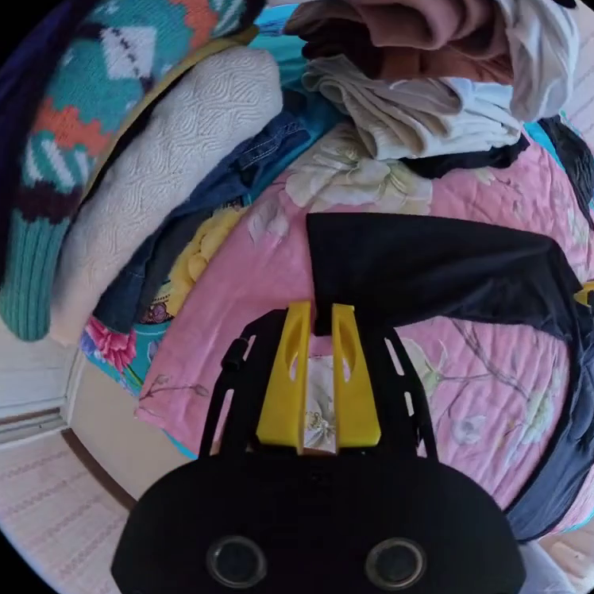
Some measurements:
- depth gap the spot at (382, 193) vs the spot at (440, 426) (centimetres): 6.3
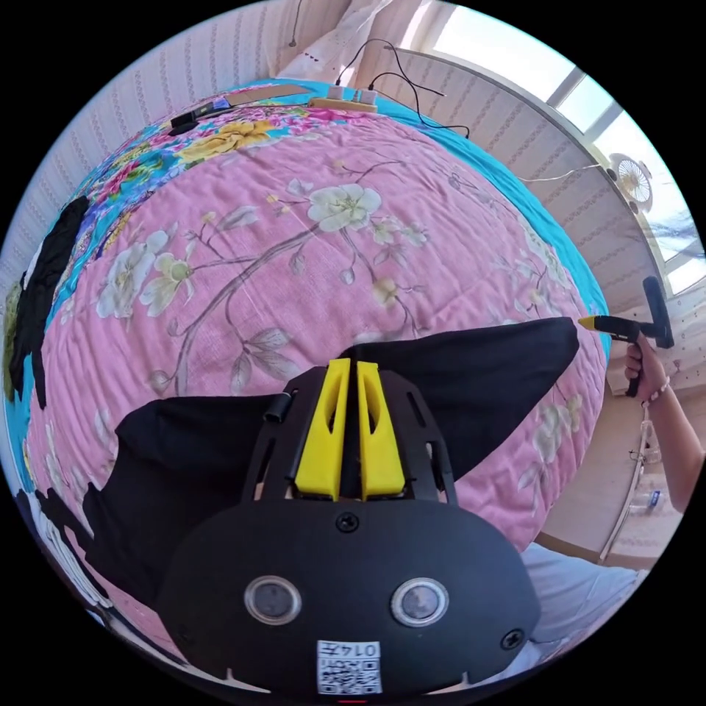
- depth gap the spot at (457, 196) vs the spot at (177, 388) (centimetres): 19.6
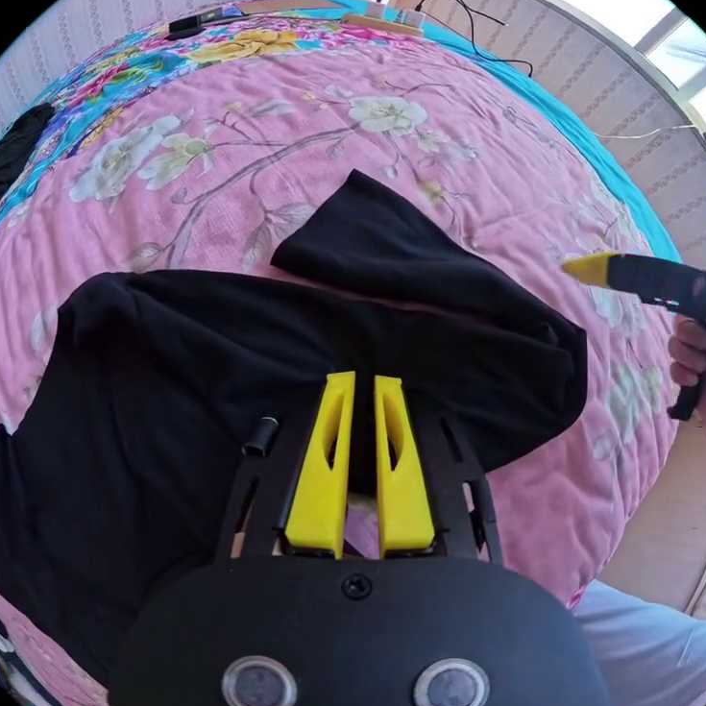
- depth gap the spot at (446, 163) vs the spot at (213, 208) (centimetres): 8.3
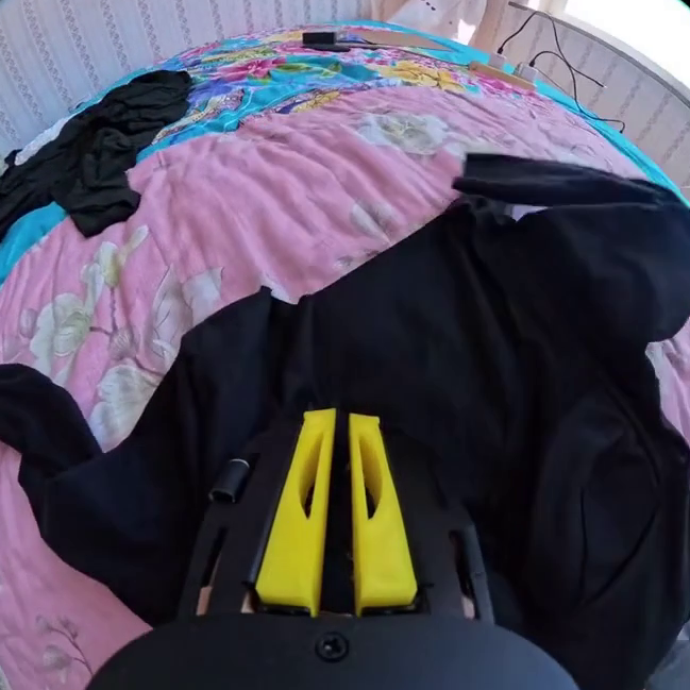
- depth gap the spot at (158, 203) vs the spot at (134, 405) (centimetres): 9.9
